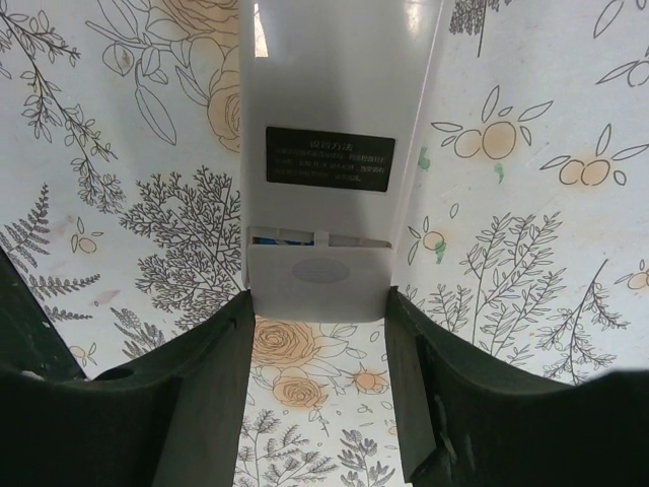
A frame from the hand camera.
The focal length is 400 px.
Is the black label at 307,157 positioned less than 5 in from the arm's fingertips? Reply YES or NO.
YES

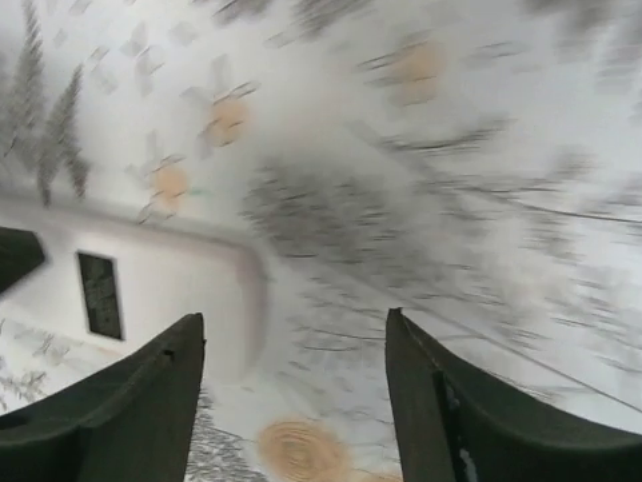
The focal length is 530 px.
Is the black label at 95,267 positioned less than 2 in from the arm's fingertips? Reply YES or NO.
NO

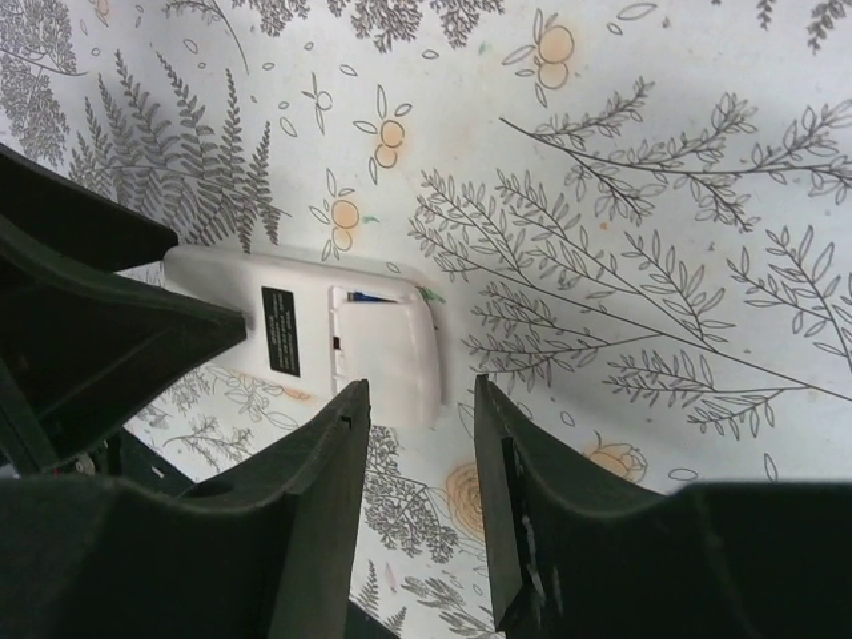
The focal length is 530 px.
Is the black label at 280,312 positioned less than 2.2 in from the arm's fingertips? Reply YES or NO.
NO

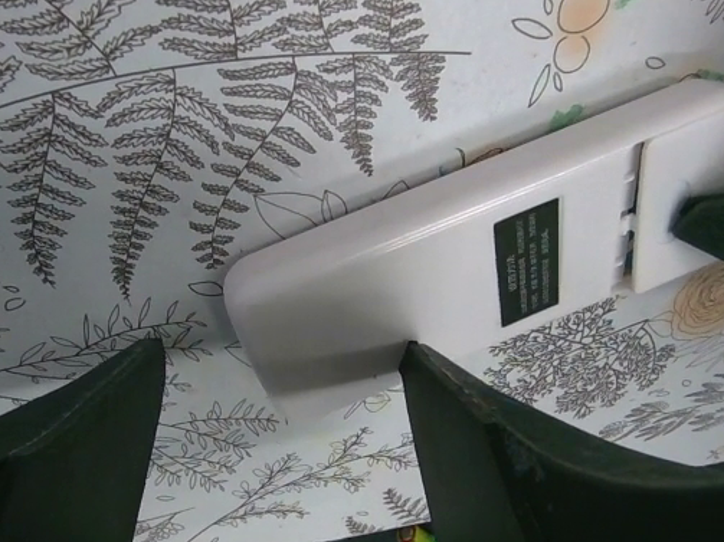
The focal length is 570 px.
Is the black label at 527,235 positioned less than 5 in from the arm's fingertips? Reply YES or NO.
YES

